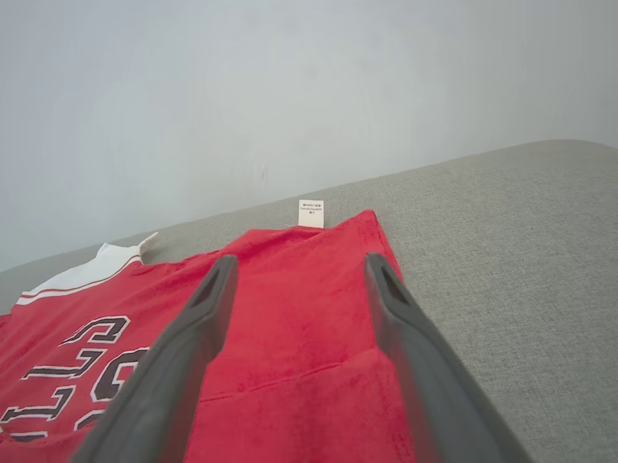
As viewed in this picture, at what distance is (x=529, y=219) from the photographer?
266 mm

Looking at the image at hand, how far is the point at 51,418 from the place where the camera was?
0.210 meters

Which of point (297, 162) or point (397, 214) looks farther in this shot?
point (297, 162)

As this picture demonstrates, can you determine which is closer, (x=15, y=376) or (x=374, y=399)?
(x=374, y=399)

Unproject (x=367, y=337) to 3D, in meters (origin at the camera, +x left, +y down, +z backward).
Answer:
(-0.038, 0.067, -0.194)

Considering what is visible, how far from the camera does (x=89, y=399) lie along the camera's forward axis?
21.4 centimetres

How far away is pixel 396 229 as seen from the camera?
11.81 inches

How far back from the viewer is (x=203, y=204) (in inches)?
25.98

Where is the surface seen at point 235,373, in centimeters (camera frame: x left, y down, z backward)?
(4.8, 9.3, -20.1)

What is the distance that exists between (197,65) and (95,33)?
0.176 meters

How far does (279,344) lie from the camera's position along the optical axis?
21.3 cm

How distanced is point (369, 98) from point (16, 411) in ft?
1.939

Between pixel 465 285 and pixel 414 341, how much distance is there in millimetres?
170

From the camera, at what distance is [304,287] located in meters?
0.253

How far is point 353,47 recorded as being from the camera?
0.522 m

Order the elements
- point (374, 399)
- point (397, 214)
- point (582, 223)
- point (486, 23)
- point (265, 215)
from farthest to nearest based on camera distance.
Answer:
point (486, 23)
point (265, 215)
point (397, 214)
point (582, 223)
point (374, 399)

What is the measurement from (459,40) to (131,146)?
602 millimetres

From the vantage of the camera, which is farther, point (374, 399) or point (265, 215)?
point (265, 215)

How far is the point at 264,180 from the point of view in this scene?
2.063 ft

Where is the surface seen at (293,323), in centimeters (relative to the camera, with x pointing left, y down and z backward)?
(1.1, 6.7, -22.6)

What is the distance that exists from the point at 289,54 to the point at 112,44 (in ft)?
0.974

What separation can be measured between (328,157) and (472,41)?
288mm

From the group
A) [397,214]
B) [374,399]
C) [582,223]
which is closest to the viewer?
[374,399]
